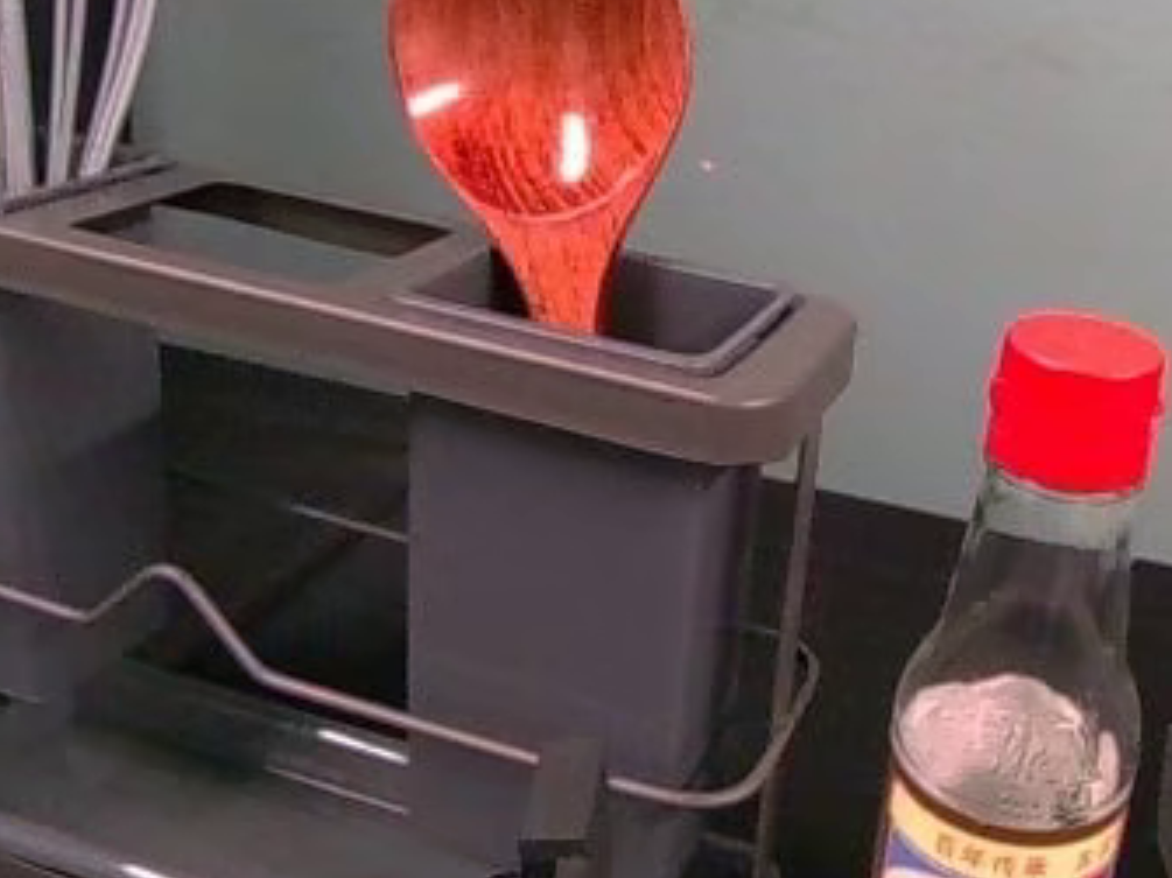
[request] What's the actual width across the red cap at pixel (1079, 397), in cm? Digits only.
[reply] 2.7
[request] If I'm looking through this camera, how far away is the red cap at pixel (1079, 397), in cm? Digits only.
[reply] 22.5
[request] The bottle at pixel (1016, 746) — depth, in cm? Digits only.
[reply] 24.0
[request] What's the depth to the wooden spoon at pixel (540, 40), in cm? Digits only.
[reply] 28.1
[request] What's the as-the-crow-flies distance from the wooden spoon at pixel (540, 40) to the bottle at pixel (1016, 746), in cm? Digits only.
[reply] 16.4
